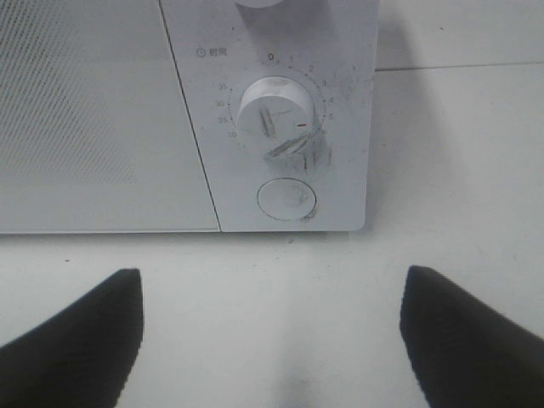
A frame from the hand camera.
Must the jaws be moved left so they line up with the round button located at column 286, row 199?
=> nope
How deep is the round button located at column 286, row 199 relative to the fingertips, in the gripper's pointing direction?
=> 13.5 cm
